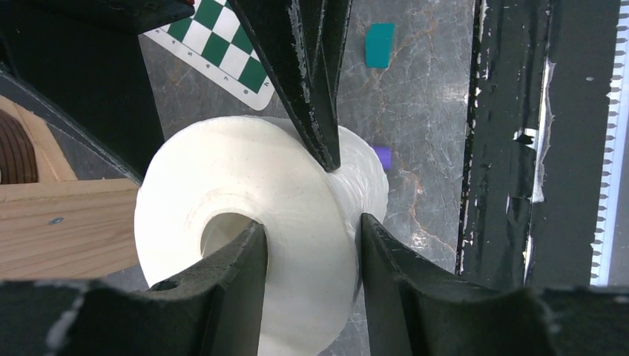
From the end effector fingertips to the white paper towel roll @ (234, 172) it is 43 mm.
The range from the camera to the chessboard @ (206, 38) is 446 mm.
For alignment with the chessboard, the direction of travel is left.
